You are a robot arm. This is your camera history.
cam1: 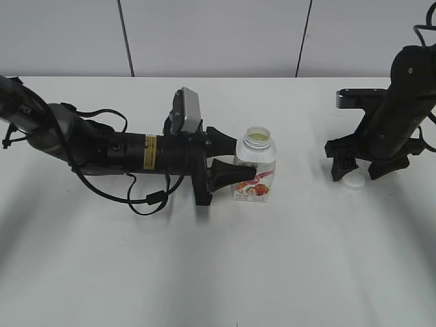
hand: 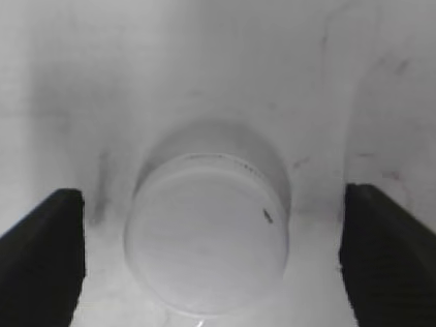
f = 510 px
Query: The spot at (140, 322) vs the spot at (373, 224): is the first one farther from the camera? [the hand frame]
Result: Yes
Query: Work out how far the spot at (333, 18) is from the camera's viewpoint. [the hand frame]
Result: Approximately 0.110 meters
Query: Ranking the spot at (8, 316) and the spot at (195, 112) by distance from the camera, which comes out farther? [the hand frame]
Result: The spot at (195, 112)
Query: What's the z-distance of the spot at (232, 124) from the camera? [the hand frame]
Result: Approximately 0.119 meters
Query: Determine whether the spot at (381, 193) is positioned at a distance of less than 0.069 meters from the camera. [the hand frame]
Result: No
